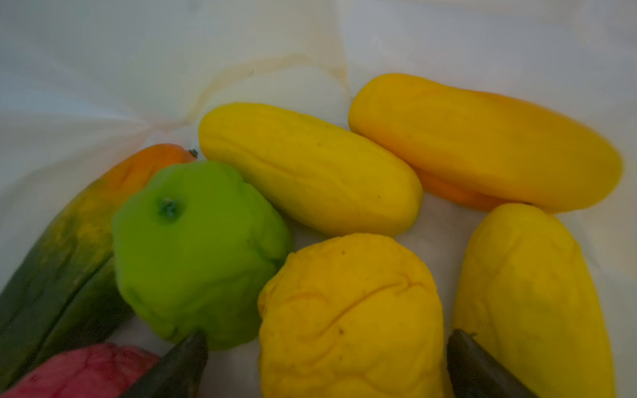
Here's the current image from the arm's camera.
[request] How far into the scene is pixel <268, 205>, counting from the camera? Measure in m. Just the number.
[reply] 0.112
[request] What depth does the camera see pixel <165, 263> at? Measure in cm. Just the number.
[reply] 9.0
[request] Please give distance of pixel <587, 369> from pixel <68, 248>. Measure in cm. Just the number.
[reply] 19.8
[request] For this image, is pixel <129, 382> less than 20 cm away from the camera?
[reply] Yep.
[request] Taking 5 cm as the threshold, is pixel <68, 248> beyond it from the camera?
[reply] Yep.
